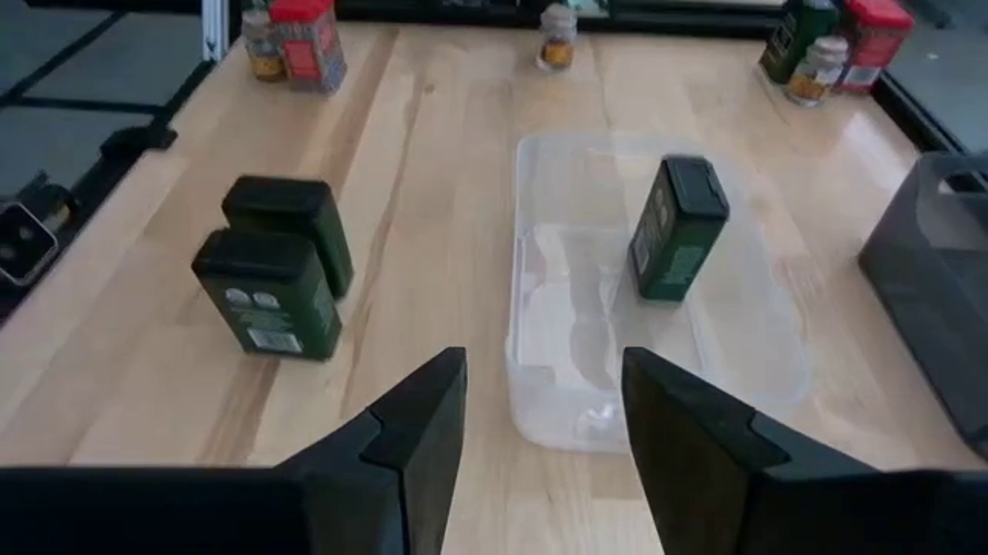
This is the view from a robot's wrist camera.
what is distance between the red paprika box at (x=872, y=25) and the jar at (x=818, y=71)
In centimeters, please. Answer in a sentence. Measured in 3D, the distance from the red paprika box at (x=872, y=25) to the jar at (x=818, y=71) is 5.8cm.
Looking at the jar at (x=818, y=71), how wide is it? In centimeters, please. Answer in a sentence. To fit around the jar at (x=818, y=71), the fingers should spread 3.9cm.
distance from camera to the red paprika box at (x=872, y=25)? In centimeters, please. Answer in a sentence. In this image, the depth of the red paprika box at (x=872, y=25) is roughly 48.2cm.
